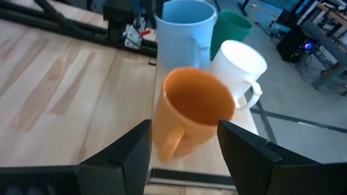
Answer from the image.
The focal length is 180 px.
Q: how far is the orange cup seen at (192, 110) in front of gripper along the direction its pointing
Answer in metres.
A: about 0.131 metres
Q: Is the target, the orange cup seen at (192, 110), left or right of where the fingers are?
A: right
